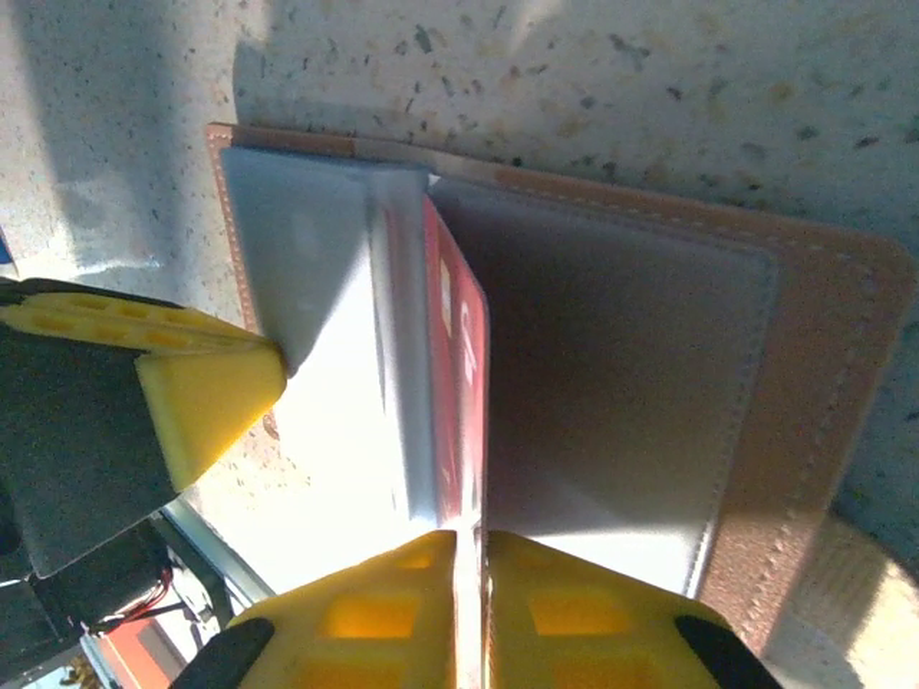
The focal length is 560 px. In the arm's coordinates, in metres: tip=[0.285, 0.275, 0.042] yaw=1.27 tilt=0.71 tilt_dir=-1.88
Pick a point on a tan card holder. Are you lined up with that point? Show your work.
Tan card holder: at (691, 350)
Where the gripper would land if lowered vertically: (561, 476)
Error right in the image ≈ 0.021 m
Error up in the image ≈ 0.035 m
Image right, in the arm's axes = (cos(yaw), sin(yaw)) = (cos(1.27), sin(1.27)) = (0.296, 0.955)
Image up, in the arm's axes = (-sin(yaw), cos(yaw)) = (-0.955, 0.296)
Move = error right * image right + error up * image up = 0.021 * (0.296, 0.955) + 0.035 * (-0.955, 0.296) = (-0.027, 0.030) m
Target = tip + move = (0.285, 0.275) + (-0.027, 0.030) = (0.258, 0.305) m
Distance to move = sqrt((-0.027)^2 + 0.030^2) = 0.040 m
Lined up (within 0.02 m)? 0.040 >= 0.02, so no
